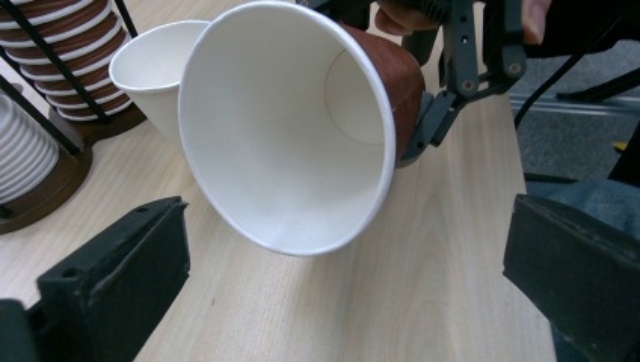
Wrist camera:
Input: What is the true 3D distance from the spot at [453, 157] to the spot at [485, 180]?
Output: Roughly 28 mm in a straight line.
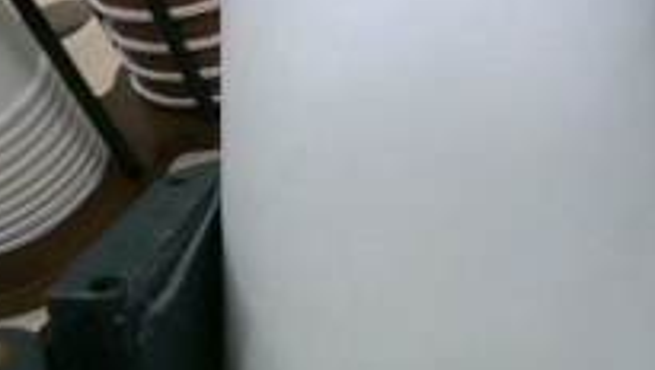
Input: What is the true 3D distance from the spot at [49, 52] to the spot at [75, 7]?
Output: Roughly 201 mm in a straight line.
